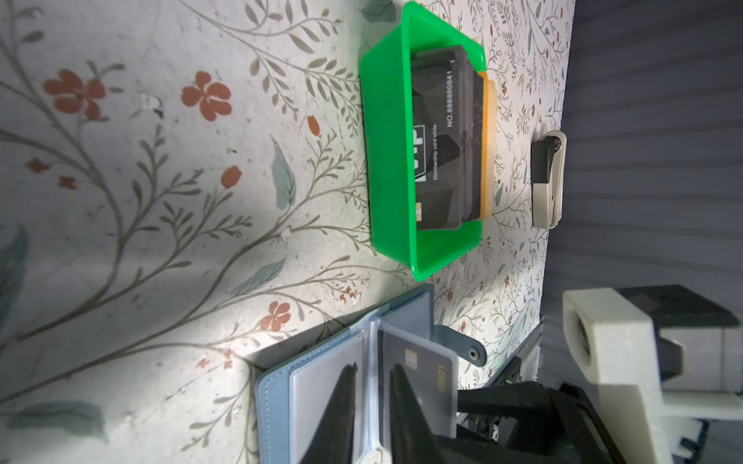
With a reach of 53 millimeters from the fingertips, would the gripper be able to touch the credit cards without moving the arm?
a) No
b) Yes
a) No
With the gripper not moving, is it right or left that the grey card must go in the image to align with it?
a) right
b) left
b) left
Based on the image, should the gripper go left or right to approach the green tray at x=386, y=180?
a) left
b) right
b) right
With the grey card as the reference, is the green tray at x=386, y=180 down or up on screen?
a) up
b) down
a) up
